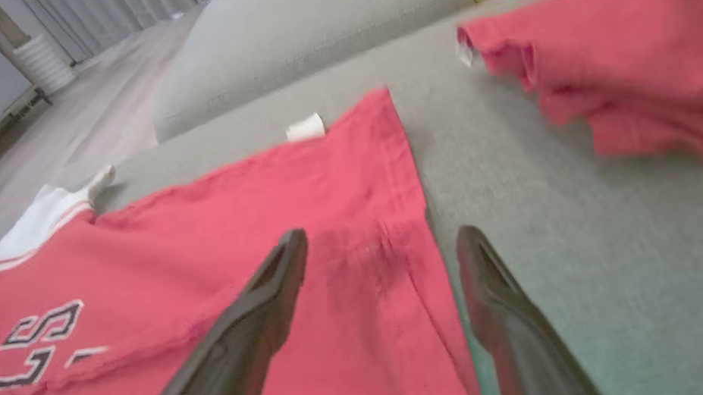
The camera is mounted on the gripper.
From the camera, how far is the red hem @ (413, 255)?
The distance between the camera and the red hem @ (413, 255) comes out to 0.167 metres.
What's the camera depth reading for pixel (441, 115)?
Along the camera's viewing axis, pixel (441, 115) is 0.242 metres out.
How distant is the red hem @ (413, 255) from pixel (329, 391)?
The distance of pixel (329, 391) from the red hem @ (413, 255) is about 0.066 metres.
